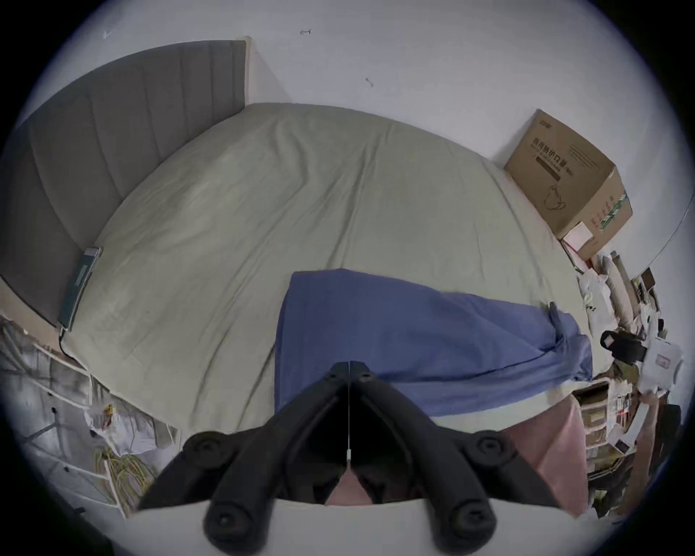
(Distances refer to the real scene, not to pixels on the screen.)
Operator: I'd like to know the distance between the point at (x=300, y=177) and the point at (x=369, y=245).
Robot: 19.7 centimetres
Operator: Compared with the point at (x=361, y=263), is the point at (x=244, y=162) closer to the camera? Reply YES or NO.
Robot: NO
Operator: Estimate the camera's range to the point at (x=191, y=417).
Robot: 13.4 centimetres
